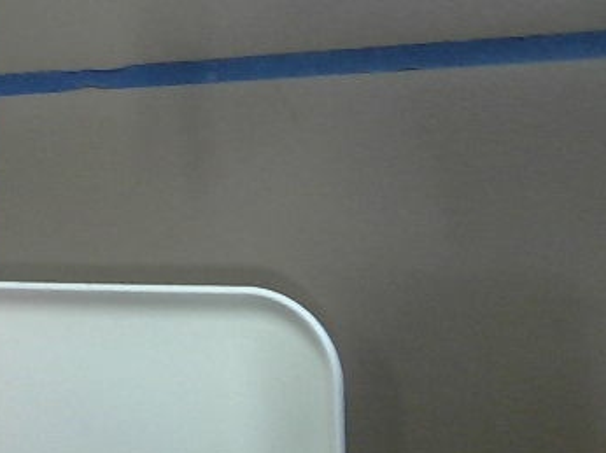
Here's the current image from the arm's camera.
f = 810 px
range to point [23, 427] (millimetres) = 345
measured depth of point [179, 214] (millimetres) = 338
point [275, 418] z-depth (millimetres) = 325
